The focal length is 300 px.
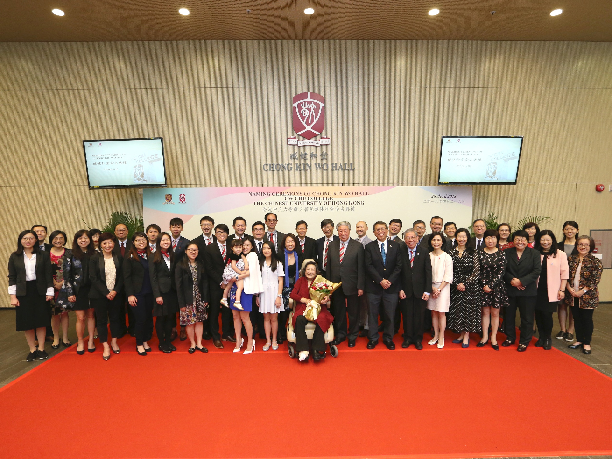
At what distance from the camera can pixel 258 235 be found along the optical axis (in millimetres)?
4218

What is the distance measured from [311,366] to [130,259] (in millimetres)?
2655

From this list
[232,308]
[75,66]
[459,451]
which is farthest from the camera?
[75,66]

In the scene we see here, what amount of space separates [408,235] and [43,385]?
467cm

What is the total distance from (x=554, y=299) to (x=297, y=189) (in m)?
4.51

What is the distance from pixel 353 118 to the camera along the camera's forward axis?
6.31m

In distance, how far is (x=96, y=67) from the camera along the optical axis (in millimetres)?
6225

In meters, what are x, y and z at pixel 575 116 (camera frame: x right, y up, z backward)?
(5.72, 2.39, -6.35)

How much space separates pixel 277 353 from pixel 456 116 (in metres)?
5.86

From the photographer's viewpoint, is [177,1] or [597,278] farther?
[177,1]

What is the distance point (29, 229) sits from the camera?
649 centimetres

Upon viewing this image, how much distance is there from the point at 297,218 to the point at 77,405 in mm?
4339

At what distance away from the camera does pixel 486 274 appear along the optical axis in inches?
161

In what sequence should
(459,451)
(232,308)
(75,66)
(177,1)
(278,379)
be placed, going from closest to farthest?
(459,451) → (278,379) → (232,308) → (177,1) → (75,66)

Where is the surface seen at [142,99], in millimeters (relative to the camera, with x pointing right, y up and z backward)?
(-3386, 2705, -6268)

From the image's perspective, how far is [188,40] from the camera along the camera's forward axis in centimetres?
622

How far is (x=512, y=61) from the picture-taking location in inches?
248

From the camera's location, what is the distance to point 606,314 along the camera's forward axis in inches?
228

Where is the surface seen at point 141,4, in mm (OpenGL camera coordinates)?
(-2798, 3835, -5141)

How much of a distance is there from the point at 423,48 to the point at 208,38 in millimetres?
4438

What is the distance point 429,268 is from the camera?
4.00m

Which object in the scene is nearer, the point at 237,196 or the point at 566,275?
the point at 566,275

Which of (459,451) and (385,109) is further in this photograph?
(385,109)
